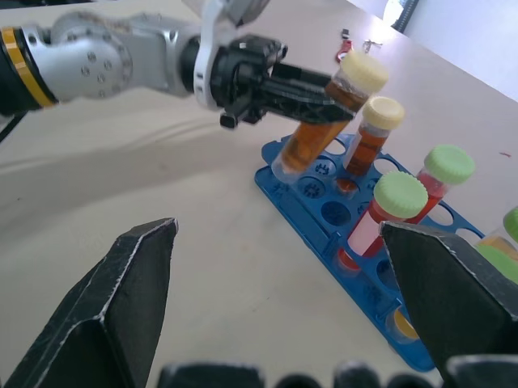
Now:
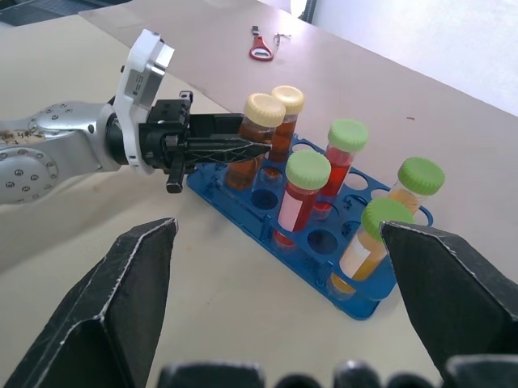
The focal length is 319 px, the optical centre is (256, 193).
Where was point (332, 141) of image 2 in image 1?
[428, 167]
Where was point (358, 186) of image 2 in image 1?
[442, 220]
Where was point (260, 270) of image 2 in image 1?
[315, 287]
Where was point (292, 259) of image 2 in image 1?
[352, 284]
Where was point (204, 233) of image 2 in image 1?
[263, 235]
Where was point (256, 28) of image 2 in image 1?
[346, 32]
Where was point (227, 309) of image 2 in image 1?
[274, 321]
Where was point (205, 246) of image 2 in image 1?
[262, 249]
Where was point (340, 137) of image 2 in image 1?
[440, 164]
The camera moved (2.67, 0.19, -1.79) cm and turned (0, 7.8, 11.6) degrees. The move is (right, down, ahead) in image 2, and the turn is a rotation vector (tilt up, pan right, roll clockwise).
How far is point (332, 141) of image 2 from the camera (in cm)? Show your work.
Same point in image 1: (428, 167)
Lens distortion: small
With the camera's turn undone = (428, 167) rotated by (0, -7.8, -11.6) degrees = (368, 141)
Shift in x = 368 − 332 = 36 px
Pixels from centre = 368 − 256 = 112 px
Depth = (focal length × move right − pixels from centre × move ahead) / shift = (319 × 2.67 − 112 × (-1.79)) / 36 = (851.73 − (-200.48)) / 36 = 1052.21 / 36 = 29.2 cm
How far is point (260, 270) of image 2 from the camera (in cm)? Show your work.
Same point in image 1: (315, 287)
Lens distortion: small
With the camera's turn undone = (315, 287) rotated by (0, -7.8, -11.6) degrees = (288, 276)
Shift in x = 288 − 260 = 28 px
Pixels from centre = 288 − 256 = 32 px
Depth = (focal length × move right − pixels from centre × move ahead) / shift = (319 × 2.67 − 32 × (-1.79)) / 28 = (851.73 − (-57.28)) / 28 = 909.01 / 28 = 32.5 cm
